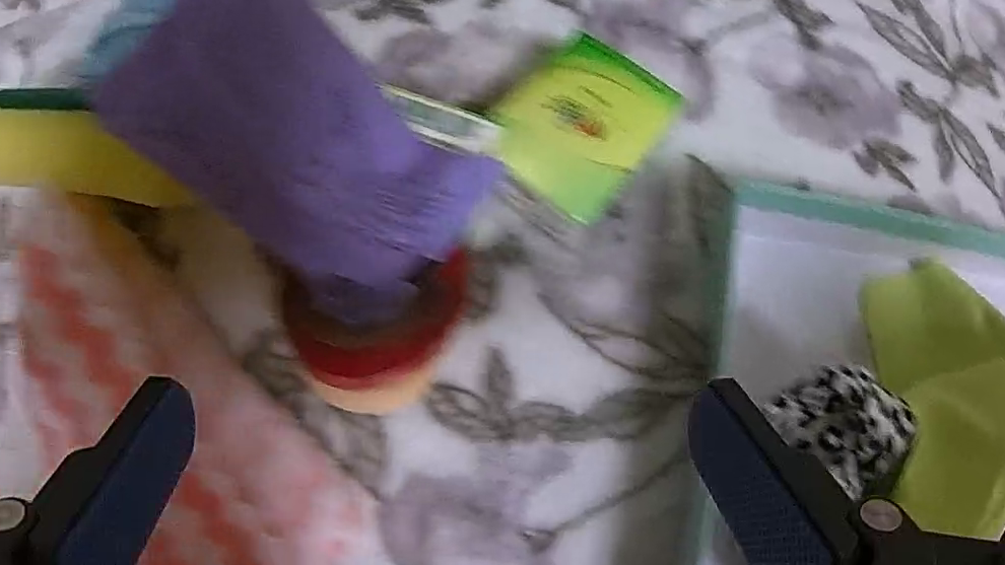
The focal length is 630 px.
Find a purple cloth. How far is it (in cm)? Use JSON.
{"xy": [245, 96], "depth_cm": 12.9}
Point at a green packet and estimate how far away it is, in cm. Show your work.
Pixel: (589, 115)
Edges: (522, 80), (637, 167)
Span in pixels = sqrt((637 - 522)**2 + (167 - 80)**2) = 144 px
True span ~ 4.8 cm
Distance = focal length * true span / span in pixels = 630 * 4.8 / 144 = 21.0 cm
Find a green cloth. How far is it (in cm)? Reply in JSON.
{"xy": [944, 348], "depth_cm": 16.3}
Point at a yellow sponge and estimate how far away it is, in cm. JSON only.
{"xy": [8, 147], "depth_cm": 15.6}
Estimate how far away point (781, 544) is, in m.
0.072
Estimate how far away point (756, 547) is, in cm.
7.9
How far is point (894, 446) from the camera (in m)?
0.125
